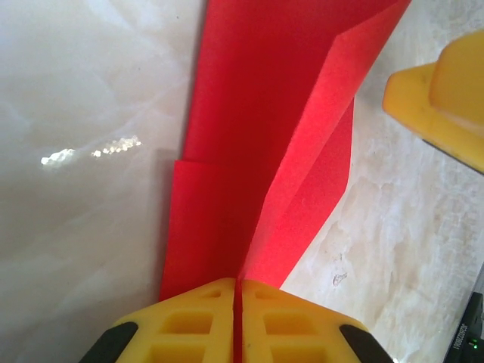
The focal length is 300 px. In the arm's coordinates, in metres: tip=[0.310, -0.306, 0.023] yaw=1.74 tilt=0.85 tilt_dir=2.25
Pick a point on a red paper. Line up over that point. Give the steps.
Red paper: at (261, 175)
Where the gripper would land: (222, 285)
Error right in the picture ≈ 0.001 m
Error up in the picture ≈ 0.036 m
Picture right, in the arm's axes = (cos(yaw), sin(yaw)) = (cos(1.74), sin(1.74)) = (-0.168, 0.986)
Picture up, in the arm's axes = (-sin(yaw), cos(yaw)) = (-0.986, -0.168)
Move = error right · picture right + error up · picture up = 0.001 · (-0.168, 0.986) + 0.036 · (-0.986, -0.168) = (-0.036, -0.005) m
Goal = tip + move = (0.310, -0.306) + (-0.036, -0.005) = (0.274, -0.311) m
Length of the move = √((-0.036)² + (-0.005)²) = 0.036 m
Lined up before the move (within 0.02 m)? 0.036 ≥ 0.02, so no
